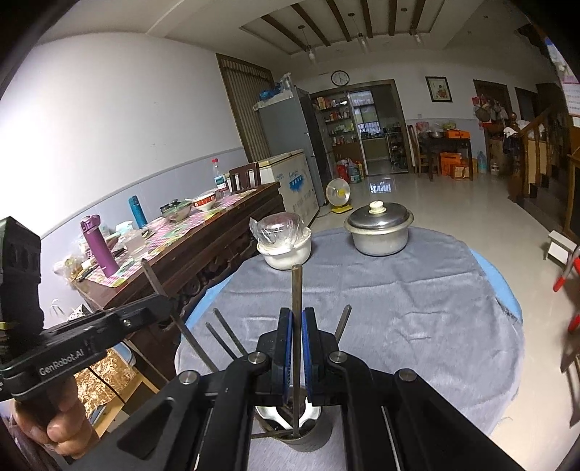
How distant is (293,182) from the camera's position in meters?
2.23

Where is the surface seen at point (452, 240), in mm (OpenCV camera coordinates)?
(509, -48, 580)

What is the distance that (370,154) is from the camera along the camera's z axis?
14.667 ft

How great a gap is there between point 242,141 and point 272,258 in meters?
2.39

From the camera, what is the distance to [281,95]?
8.132ft

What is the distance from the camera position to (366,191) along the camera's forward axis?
3.41 m

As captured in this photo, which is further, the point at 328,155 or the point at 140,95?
the point at 328,155

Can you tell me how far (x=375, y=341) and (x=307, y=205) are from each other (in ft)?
7.59

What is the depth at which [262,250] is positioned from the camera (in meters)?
0.69

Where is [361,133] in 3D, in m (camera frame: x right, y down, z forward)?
(1.503, -2.720, 4.265)

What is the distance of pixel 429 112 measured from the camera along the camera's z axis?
3.14 meters

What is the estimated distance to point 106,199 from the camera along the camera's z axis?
41.88 inches

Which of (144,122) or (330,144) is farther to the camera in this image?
(330,144)

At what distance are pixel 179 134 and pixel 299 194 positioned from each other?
141.4 cm

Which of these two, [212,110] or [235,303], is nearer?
[235,303]

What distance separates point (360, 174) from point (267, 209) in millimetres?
3757

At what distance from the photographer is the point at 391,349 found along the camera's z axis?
356mm

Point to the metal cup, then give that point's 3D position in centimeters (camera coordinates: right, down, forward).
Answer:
(308,440), at (1.8, 21.9, 19.6)
